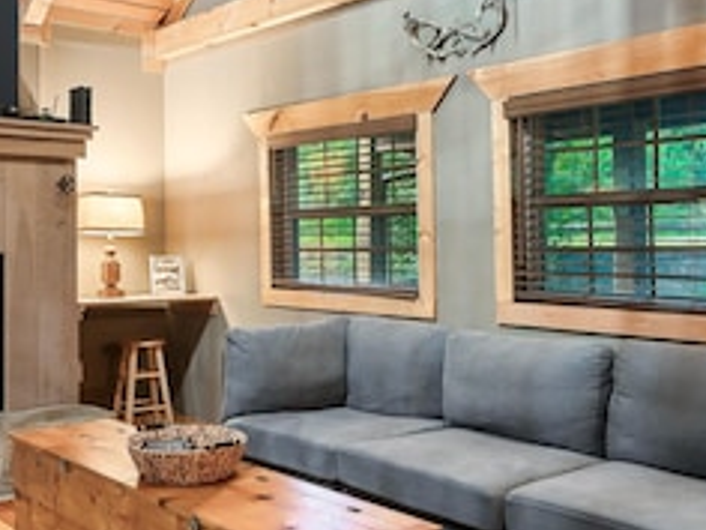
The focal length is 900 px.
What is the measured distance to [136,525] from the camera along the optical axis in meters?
2.67

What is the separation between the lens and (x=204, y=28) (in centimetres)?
553

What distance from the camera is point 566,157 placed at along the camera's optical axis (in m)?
3.85

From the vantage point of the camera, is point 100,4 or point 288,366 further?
point 100,4

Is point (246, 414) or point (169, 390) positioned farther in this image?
point (169, 390)

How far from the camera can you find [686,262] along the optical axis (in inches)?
137

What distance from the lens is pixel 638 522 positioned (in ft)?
8.59

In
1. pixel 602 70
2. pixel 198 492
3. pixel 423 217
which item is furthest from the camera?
pixel 423 217

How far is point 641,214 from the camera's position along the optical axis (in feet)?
11.8

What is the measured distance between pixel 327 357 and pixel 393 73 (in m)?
1.46

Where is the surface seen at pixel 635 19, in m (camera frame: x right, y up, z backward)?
(1.07, 0.95, -3.52)

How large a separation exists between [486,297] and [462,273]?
17 centimetres

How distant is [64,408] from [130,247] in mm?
1656

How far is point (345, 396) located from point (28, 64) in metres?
2.99

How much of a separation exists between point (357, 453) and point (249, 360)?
87 centimetres

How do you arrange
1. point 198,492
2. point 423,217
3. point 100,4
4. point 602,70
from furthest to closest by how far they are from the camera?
point 100,4
point 423,217
point 602,70
point 198,492

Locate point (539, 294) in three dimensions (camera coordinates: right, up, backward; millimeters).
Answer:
(784, -123, -3923)

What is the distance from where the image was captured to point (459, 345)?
3851mm

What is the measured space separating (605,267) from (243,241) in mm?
2451

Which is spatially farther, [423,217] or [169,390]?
[169,390]

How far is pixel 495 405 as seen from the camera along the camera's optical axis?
3.61 metres

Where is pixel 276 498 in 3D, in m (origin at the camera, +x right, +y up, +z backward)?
(-0.22, -0.66, -2.55)

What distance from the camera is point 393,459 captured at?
3325 millimetres
